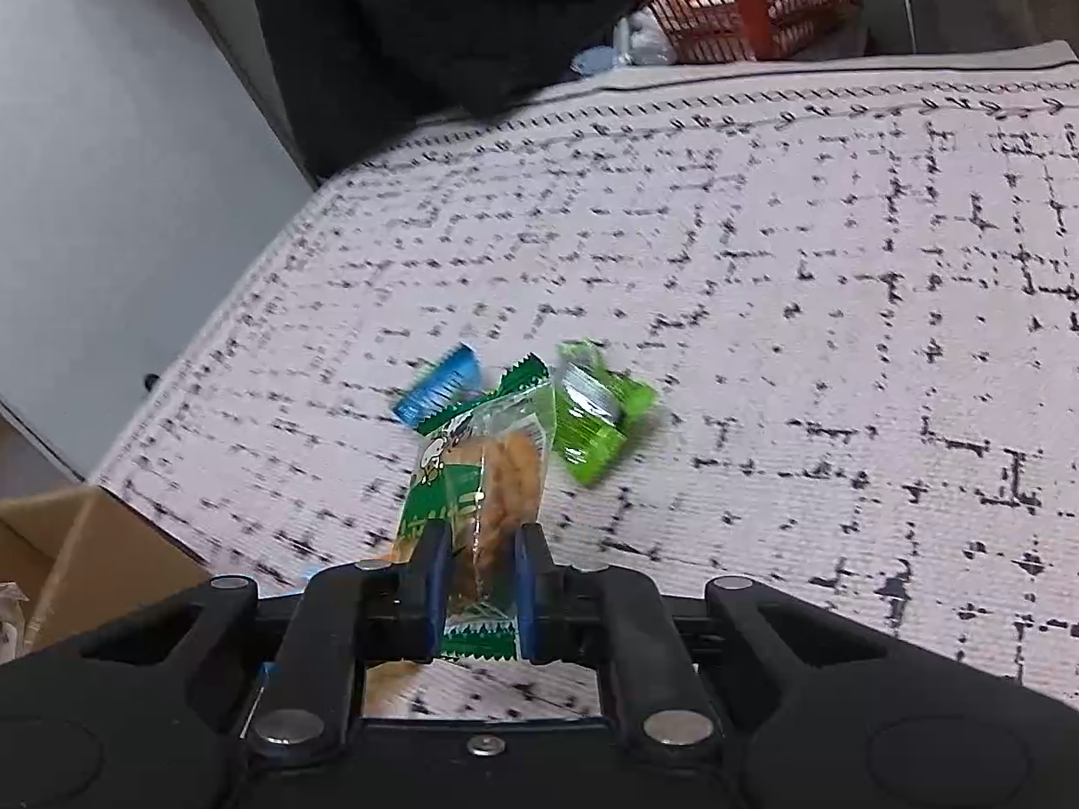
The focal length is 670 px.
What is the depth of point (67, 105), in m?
1.112
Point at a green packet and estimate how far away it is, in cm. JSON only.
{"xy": [478, 474], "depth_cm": 14.4}
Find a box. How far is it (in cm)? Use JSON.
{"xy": [83, 558], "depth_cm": 23.1}
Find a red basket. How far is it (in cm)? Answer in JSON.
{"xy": [770, 9], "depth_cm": 40.3}
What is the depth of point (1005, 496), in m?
0.161
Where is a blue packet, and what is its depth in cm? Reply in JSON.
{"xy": [454, 378], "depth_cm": 30.3}
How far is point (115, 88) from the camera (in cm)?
119.2
